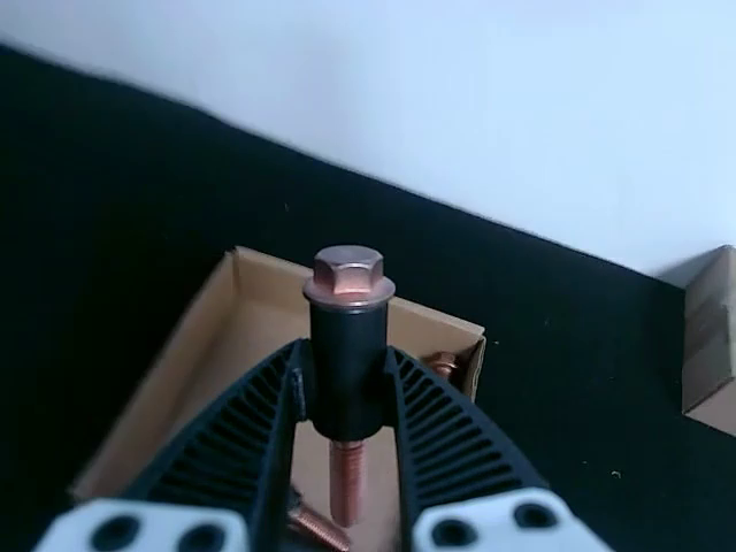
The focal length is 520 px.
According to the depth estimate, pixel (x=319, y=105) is 40.5 cm from the camera.
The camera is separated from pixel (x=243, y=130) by 44.7 cm.
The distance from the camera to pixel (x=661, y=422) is 32.4 cm.
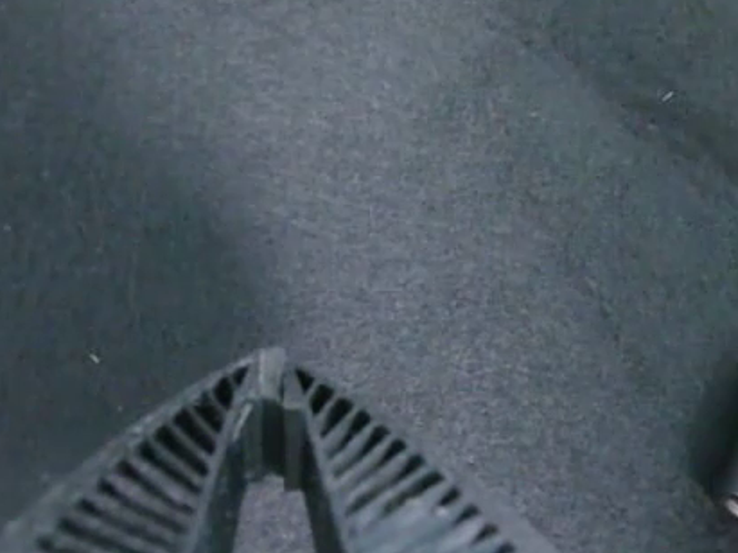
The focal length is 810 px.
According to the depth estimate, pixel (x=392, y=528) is 9.2 cm from the camera.
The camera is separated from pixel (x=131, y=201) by 18.2 cm.
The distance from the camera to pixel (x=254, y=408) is 11.5 cm.
